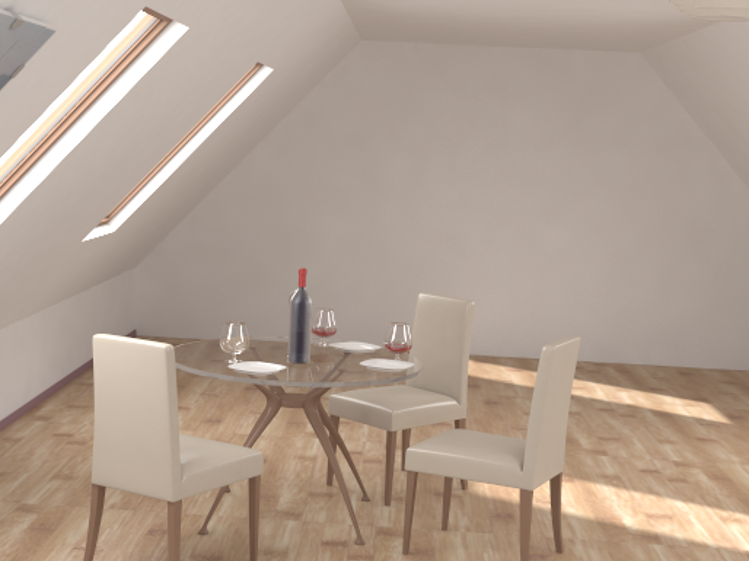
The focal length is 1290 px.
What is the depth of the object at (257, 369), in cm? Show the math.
Opposite edges: (228, 366), (286, 366)
True size ~ 25.3 cm
Size in the image = 286 - 228 = 58 px
Distance = focal length * true size / size in the image = 1290 * 25.3 / 58 = 562.7 cm
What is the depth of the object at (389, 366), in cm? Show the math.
Opposite edges: (359, 362), (413, 366)
True size ~ 24.7 cm
Size in the image = sqrt((413 - 359)**2 + (366 - 362)**2) = 54 px
Distance = focal length * true size / size in the image = 1290 * 24.7 / 54 = 590.1 cm
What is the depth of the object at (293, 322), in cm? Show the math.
Opposite edges: (293, 292), (296, 362)
True size ~ 32.8 cm
Size in the image = sqrt((296 - 293)**2 + (362 - 292)**2) = 70 px
Distance = focal length * true size / size in the image = 1290 * 32.8 / 70 = 604.5 cm
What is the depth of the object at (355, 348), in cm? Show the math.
Opposite edges: (330, 348), (380, 346)
True size ~ 24.7 cm
Size in the image = sqrt((380 - 330)**2 + (348 - 346)**2) = 50 px
Distance = focal length * true size / size in the image = 1290 * 24.7 / 50 = 637.3 cm
